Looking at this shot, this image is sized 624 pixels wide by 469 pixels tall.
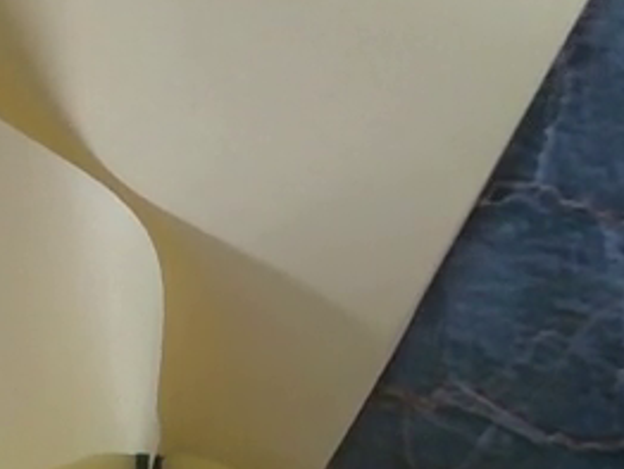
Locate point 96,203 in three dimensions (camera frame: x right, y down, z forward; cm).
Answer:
(-2.2, -0.3, 9.4)

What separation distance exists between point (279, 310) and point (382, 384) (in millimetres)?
12

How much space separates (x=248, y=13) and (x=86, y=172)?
0.023 metres

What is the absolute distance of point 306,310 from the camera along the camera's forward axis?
90mm

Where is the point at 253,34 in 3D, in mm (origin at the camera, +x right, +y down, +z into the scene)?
(-6, -19, 89)

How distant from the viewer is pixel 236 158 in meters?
0.090

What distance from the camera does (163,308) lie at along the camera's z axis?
9.3 centimetres

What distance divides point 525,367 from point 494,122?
0.022 m

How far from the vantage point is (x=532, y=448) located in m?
0.087

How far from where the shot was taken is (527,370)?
0.086m

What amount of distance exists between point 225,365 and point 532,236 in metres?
0.031

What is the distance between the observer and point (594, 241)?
8.4 cm

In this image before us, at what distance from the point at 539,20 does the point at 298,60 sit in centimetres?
2.1

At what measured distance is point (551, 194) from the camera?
0.085 m

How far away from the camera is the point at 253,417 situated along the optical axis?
0.093 m

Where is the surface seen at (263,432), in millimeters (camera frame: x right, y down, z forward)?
(-5, 19, 93)

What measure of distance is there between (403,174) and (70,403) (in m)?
0.042

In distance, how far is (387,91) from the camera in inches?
3.39
